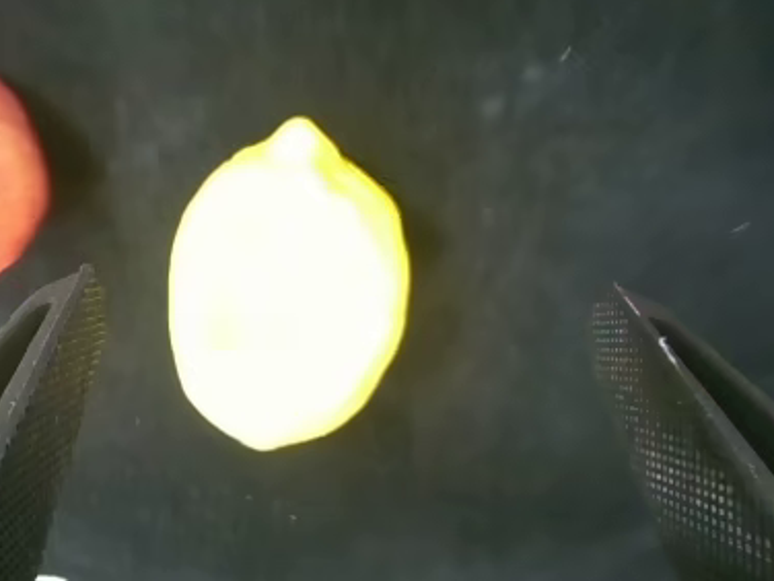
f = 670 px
* **width (the lemon seen at column 289, row 283) (centimeters):** 7.1
* **lens-to-lemon seen at column 289, row 283 distance (centimeters):** 15.3
